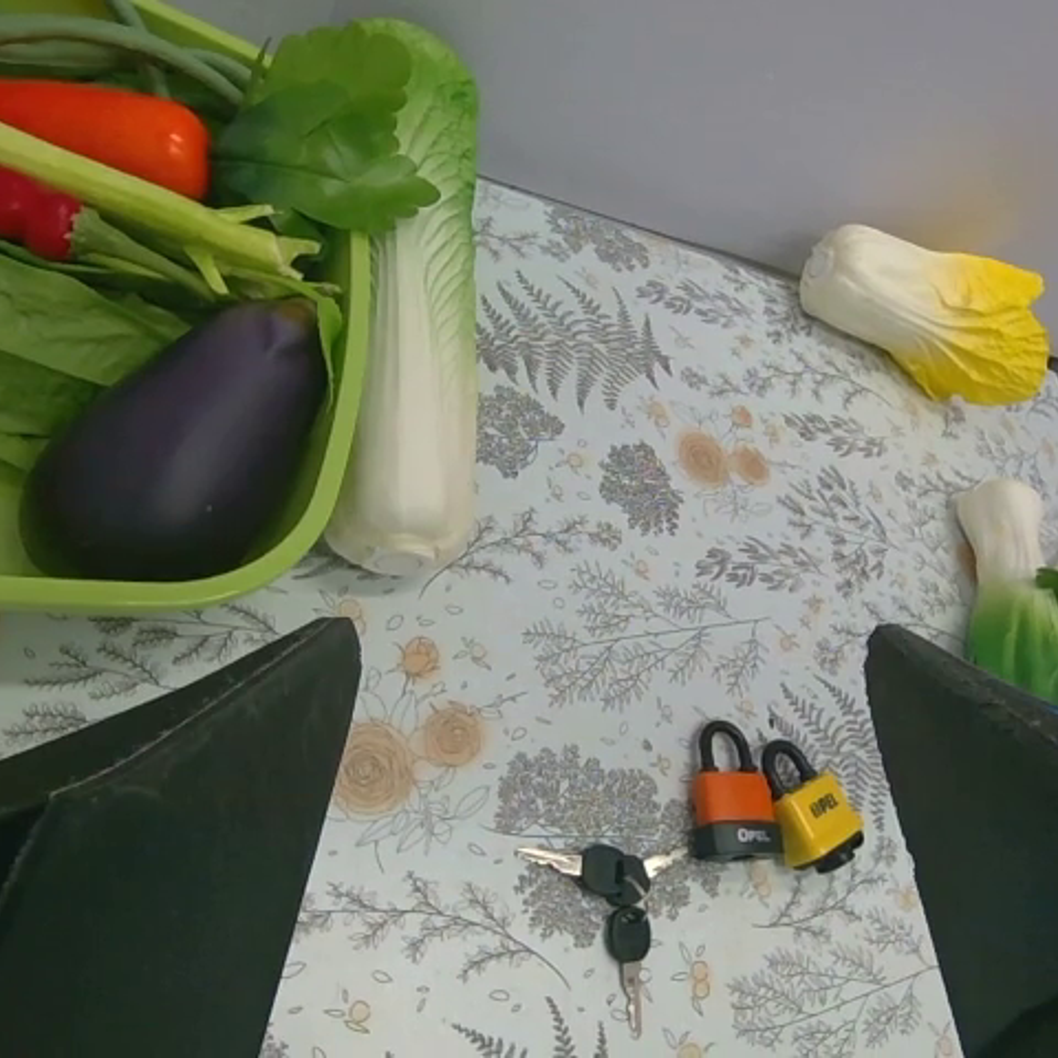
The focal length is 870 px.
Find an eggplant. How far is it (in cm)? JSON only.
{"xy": [186, 437], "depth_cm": 30.7}
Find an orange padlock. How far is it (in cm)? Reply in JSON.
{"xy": [730, 799], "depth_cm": 43.5}
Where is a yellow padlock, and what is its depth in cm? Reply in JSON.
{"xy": [814, 807], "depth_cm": 45.5}
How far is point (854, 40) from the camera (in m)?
0.511
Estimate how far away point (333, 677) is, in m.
0.140
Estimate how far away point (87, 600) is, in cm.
26.5
